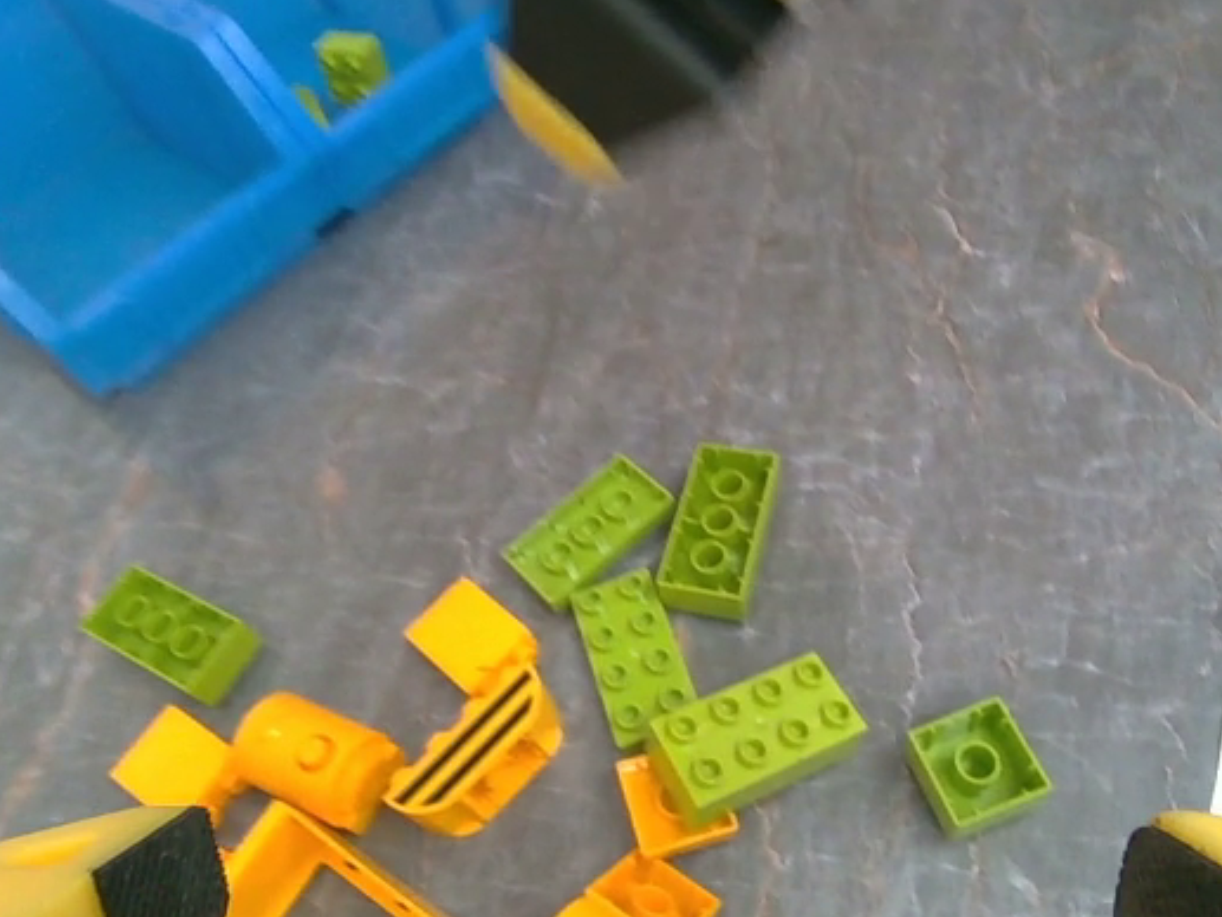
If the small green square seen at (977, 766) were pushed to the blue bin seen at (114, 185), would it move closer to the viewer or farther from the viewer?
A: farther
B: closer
A: farther
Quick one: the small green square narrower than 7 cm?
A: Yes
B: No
A: Yes
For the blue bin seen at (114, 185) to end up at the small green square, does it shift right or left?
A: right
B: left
A: right
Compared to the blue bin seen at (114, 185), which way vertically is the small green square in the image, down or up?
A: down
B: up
A: down
